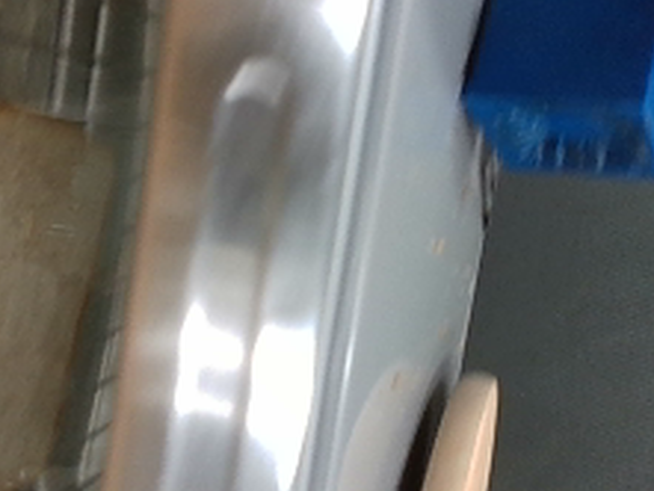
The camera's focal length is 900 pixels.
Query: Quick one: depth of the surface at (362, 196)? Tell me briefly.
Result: The surface at (362, 196) appears at a camera distance of 14.8cm.
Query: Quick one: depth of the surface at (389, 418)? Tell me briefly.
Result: The surface at (389, 418) appears at a camera distance of 20.0cm.
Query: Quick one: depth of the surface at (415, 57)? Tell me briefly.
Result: The surface at (415, 57) appears at a camera distance of 15.9cm.
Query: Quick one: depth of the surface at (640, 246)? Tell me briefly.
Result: The surface at (640, 246) appears at a camera distance of 44.1cm.
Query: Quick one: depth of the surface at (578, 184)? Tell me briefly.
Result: The surface at (578, 184) appears at a camera distance of 45.1cm.
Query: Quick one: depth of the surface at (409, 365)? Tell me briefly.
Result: The surface at (409, 365) appears at a camera distance of 21.2cm.
